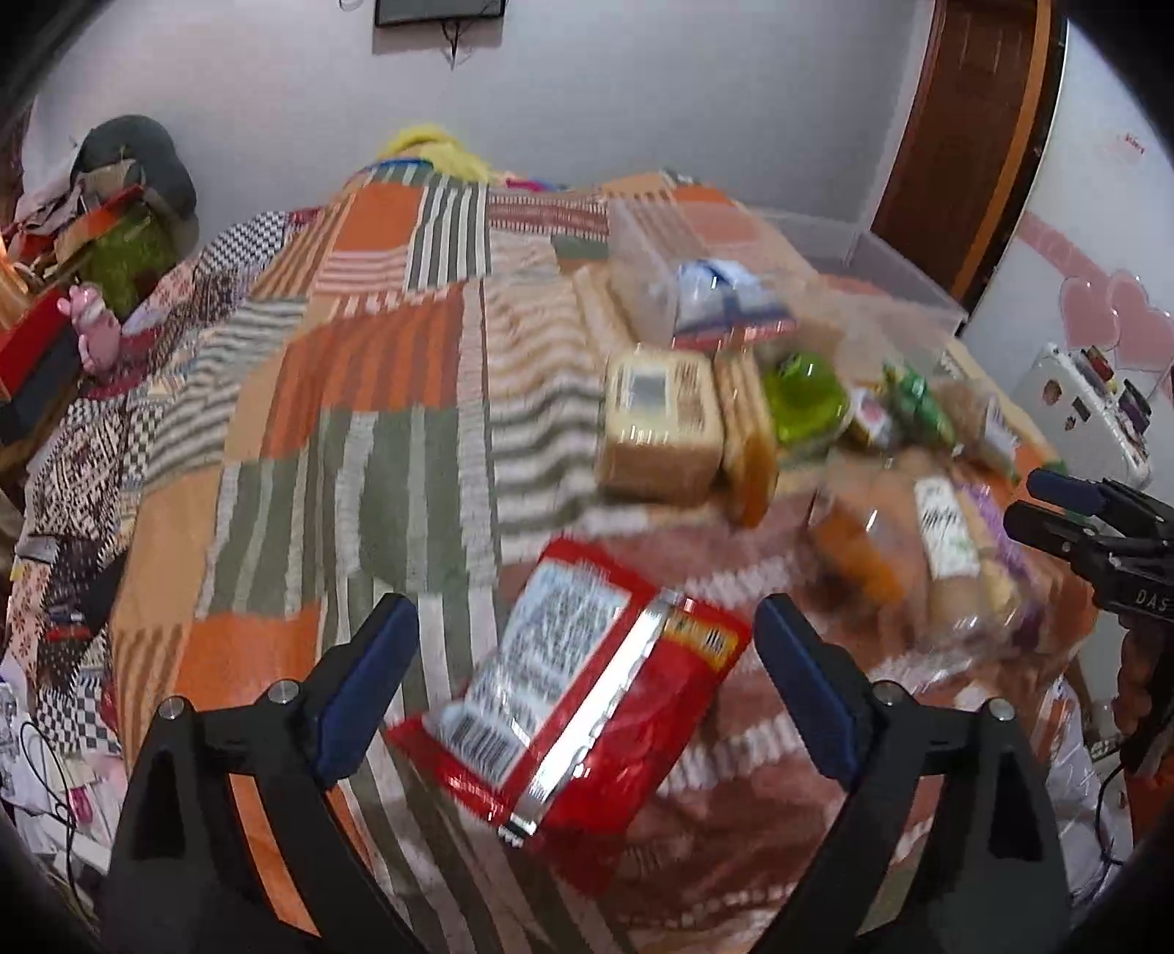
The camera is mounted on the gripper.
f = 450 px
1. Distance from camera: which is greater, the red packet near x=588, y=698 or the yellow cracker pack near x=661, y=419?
Probably the yellow cracker pack.
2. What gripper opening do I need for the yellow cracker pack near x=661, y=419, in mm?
Roughly 53 millimeters.
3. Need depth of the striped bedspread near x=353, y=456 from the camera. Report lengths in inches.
It's about 8.8 inches away.
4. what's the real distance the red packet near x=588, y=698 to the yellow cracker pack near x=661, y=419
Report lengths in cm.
Around 12.1 centimeters.
